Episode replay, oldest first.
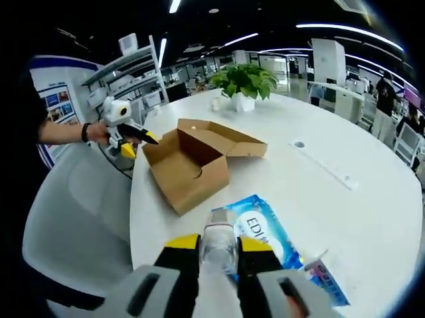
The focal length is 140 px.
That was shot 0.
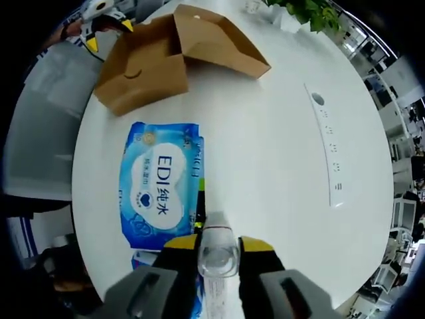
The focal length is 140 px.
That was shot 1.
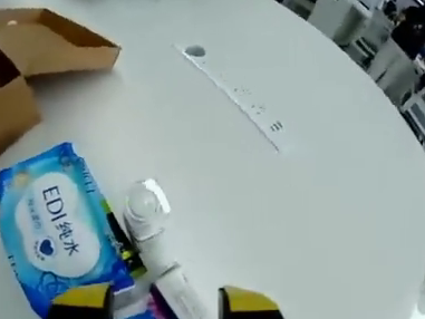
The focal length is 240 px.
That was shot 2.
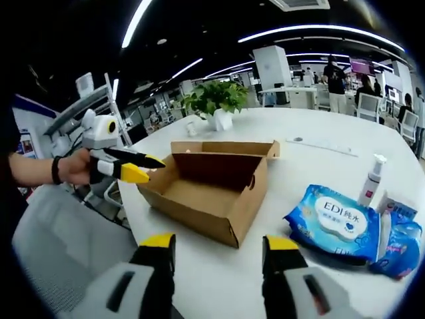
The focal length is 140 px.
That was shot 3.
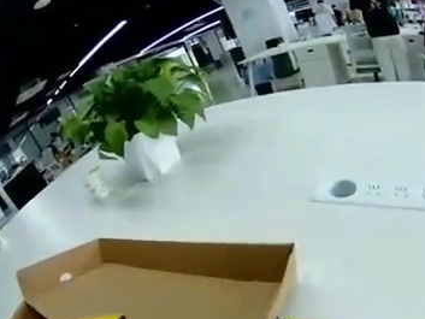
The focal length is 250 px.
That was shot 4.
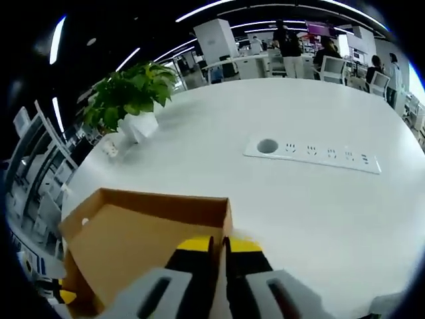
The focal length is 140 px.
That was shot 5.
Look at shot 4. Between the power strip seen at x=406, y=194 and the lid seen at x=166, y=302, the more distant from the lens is the power strip.
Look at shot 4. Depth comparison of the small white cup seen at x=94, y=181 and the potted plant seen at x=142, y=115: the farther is the small white cup.
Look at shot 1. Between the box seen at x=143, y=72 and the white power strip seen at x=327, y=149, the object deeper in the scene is the white power strip.
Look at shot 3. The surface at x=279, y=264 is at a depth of 5.7 centimeters.
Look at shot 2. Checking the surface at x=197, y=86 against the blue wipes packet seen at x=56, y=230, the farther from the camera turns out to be the surface at x=197, y=86.
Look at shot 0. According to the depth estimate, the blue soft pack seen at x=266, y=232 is 21.2 centimeters from the camera.
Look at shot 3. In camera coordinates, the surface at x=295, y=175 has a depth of 31.1 centimeters.
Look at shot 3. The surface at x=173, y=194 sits 38.6 centimeters from the camera.
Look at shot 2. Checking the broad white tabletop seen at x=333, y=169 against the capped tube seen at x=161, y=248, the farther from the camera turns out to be the broad white tabletop.
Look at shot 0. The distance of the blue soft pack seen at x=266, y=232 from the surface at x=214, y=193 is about 16.8 centimeters.
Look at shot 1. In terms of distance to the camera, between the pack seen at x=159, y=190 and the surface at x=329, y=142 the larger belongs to the surface at x=329, y=142.
